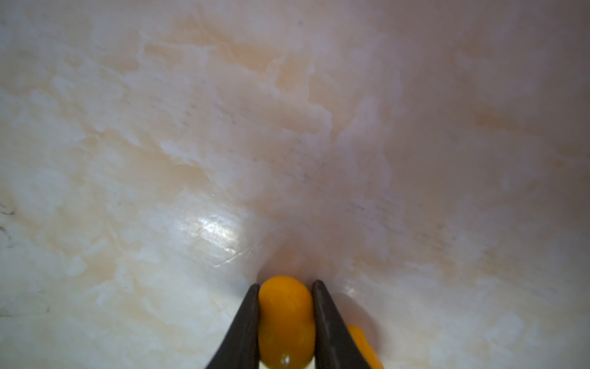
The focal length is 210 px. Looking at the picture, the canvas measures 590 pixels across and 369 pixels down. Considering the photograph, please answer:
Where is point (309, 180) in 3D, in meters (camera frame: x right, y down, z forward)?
(0.009, 0.001, 0.087)

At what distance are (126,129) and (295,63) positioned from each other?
0.074 m

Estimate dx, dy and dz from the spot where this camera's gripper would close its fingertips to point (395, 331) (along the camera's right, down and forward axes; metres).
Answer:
(0.051, 0.018, 0.004)

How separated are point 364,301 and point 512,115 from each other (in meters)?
0.094

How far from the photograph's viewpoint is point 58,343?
4.29 inches

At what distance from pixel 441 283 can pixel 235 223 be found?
9.7 centimetres

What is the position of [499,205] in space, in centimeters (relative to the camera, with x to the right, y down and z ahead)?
(8.9, 1.1, 8.7)

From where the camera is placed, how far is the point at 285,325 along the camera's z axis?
7.6 centimetres

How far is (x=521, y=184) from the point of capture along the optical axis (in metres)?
0.085

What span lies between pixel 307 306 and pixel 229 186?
0.055 metres

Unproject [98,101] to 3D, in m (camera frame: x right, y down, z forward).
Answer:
(-0.078, -0.029, 0.085)

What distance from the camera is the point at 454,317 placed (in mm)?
97

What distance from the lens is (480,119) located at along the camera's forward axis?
0.264 ft

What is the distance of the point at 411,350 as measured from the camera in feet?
0.332

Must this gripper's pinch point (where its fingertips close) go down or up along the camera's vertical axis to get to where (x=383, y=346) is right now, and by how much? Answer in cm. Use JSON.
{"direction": "down", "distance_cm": 2.6}

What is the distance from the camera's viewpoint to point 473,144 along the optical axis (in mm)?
82

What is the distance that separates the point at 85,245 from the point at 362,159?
0.132 meters

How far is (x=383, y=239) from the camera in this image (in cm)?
9.1

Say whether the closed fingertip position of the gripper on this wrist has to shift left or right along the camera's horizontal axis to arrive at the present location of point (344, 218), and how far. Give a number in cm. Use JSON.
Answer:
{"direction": "right", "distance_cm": 2.4}

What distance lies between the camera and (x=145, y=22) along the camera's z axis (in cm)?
7.8

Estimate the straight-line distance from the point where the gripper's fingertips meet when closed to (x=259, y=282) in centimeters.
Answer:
1.5

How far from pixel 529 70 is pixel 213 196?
0.131 meters
